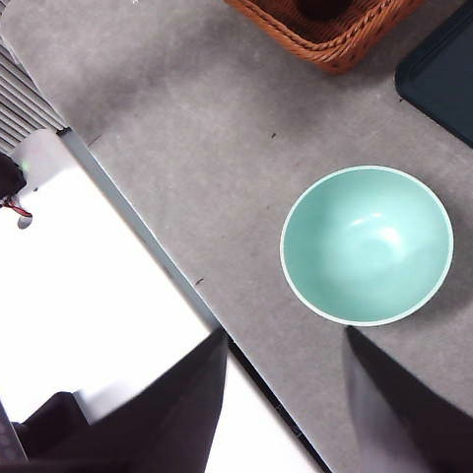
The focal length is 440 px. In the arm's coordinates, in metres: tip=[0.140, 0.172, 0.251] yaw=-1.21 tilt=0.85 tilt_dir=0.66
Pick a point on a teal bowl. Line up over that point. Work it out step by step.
Teal bowl: at (366, 246)
Where the gripper would land: (380, 404)
Error right in the picture ≈ 0.000 m
Error up in the picture ≈ 0.121 m
Picture right, in the arm's axes = (cos(yaw), sin(yaw)) = (cos(-1.21), sin(-1.21)) = (0.353, -0.936)
Picture up, in the arm's axes = (-sin(yaw), cos(yaw)) = (0.936, 0.353)
Move = error right * picture right + error up * picture up = 0.000 * (0.353, -0.936) + 0.121 * (0.936, 0.353) = (0.113, 0.043) m
Target = tip + move = (0.140, 0.172) + (0.113, 0.043) = (0.253, 0.215) m
Length of the move = sqrt(0.113^2 + 0.043^2) = 0.121 m
Already lined up (within 0.02 m)? 0.121 >= 0.02, so no
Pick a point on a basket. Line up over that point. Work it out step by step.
Basket: at (335, 43)
Where the gripper would land: (380, 404)
Error right in the picture ≈ -0.006 m
Error up in the picture ≈ 0.276 m
Picture right, in the arm's axes = (cos(yaw), sin(yaw)) = (cos(-1.21), sin(-1.21)) = (0.353, -0.936)
Picture up, in the arm's axes = (-sin(yaw), cos(yaw)) = (0.936, 0.353)
Move = error right * picture right + error up * picture up = -0.006 * (0.353, -0.936) + 0.276 * (0.936, 0.353) = (0.256, 0.103) m
Target = tip + move = (0.140, 0.172) + (0.256, 0.103) = (0.396, 0.275) m
Length of the move = sqrt(0.256^2 + 0.103^2) = 0.276 m
Already lined up (within 0.02 m)? 0.276 >= 0.02, so no
